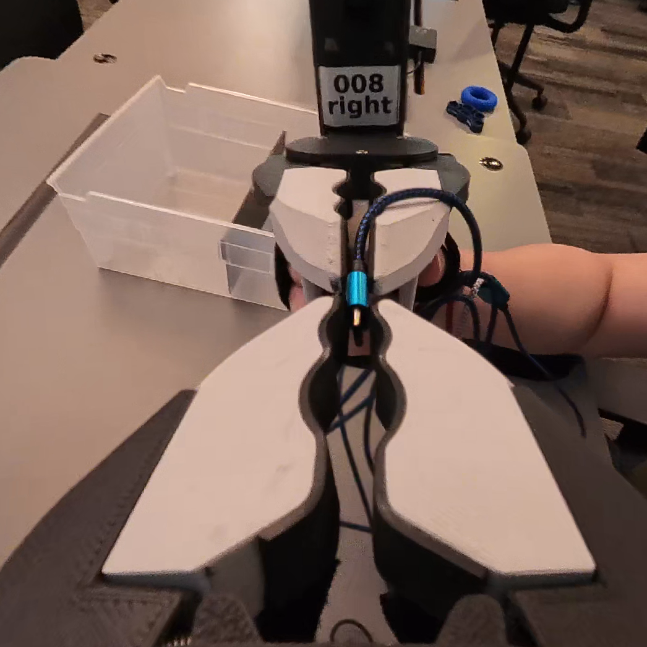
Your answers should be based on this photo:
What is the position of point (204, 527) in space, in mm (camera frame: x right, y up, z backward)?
(-16, -29, -70)

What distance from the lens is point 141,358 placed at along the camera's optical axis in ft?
1.459

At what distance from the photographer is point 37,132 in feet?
2.126

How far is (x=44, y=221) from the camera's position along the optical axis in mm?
545

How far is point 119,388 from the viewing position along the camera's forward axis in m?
0.423

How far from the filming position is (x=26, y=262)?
19.88 inches

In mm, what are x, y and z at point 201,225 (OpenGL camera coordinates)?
(-98, 79, -421)

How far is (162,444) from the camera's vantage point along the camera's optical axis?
0.277 feet

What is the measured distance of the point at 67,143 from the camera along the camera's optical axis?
0.640 metres

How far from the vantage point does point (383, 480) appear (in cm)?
7.5

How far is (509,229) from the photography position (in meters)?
0.622

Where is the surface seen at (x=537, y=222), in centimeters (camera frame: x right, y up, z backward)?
(28.3, 13.1, -63.7)
